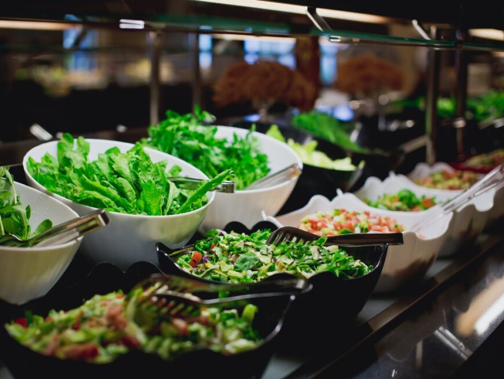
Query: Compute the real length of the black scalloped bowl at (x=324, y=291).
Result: 28.7 cm
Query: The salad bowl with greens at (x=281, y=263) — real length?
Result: 30.4 cm
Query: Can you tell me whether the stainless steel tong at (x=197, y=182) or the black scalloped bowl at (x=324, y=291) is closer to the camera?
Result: The black scalloped bowl
